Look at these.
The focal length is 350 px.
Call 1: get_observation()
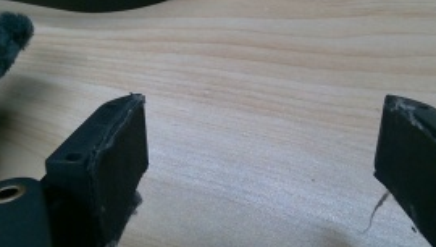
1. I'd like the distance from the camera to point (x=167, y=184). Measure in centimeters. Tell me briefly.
Looks like 13.4 cm.
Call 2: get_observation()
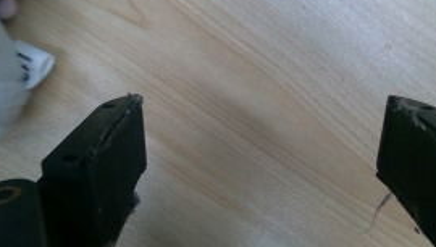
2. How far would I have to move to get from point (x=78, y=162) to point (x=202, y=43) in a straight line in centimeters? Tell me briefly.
I get 7.8 cm.
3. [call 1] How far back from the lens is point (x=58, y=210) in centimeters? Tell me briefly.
Estimated at 6.8 cm.
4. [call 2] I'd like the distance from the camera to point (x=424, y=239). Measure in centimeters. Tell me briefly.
15.2 cm, roughly.
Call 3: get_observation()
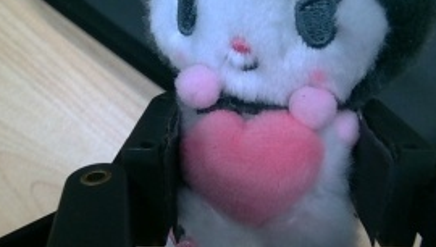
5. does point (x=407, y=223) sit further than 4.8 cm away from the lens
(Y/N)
Y.
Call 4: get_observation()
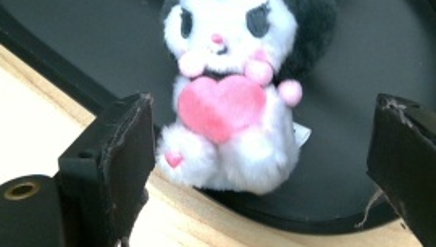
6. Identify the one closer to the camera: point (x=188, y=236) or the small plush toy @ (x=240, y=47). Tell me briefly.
The small plush toy @ (x=240, y=47) is closer.
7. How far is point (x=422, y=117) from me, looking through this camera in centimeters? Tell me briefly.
About 8.2 cm.
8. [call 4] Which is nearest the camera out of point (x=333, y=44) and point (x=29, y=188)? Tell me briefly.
Point (x=29, y=188) is nearer the lens.
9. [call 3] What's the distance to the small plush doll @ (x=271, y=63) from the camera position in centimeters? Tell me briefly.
Somewhere near 7.0 cm.
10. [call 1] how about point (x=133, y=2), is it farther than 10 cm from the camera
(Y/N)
Y.
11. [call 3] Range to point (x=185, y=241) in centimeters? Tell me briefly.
Maybe 8.4 cm.
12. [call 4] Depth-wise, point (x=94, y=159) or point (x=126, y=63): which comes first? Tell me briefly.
Point (x=94, y=159) is nearer the lens.
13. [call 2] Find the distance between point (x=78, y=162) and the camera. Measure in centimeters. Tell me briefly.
Looks like 6.7 cm.
